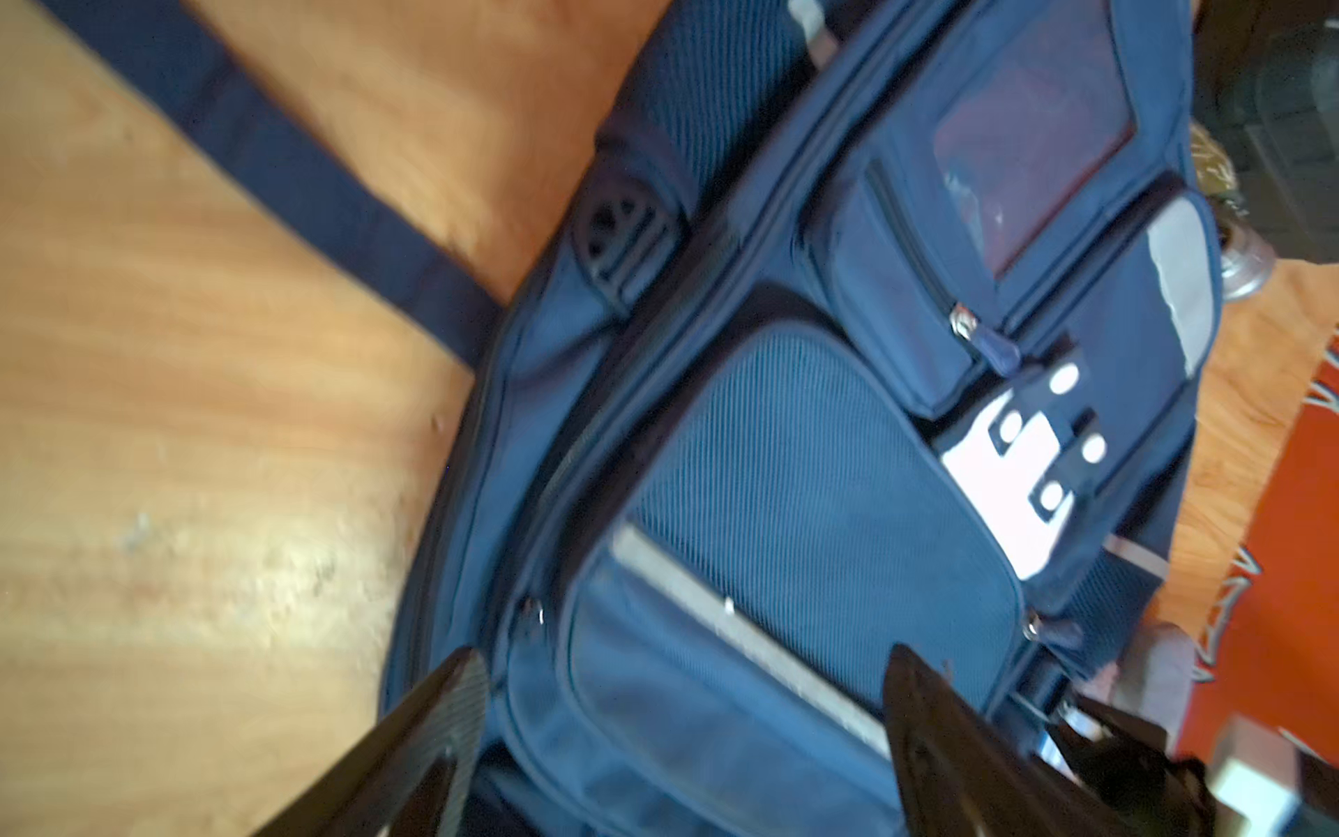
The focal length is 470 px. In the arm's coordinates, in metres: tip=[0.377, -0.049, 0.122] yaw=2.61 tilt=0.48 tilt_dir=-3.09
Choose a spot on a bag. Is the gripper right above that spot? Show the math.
Bag: pixel (830, 416)
Going straight down, the gripper lands at: (593, 530)
Error right in the image ≈ 0.094 m
Error up in the image ≈ 0.026 m
Image right, in the arm's axes = (cos(yaw), sin(yaw)) = (cos(2.61), sin(2.61)) = (-0.862, 0.507)
Image up, in the arm's axes = (-sin(yaw), cos(yaw)) = (-0.507, -0.862)
Move = error right × image right + error up × image up = 0.094 × (-0.862, 0.507) + 0.026 × (-0.507, -0.862) = (-0.094, 0.025) m
Goal = tip + move = (0.377, -0.049) + (-0.094, 0.025) = (0.283, -0.024) m
Distance to move = √((-0.094)² + 0.025²) = 0.097 m
Lined up (within 0.02 m)? 0.097 ≥ 0.02, so no
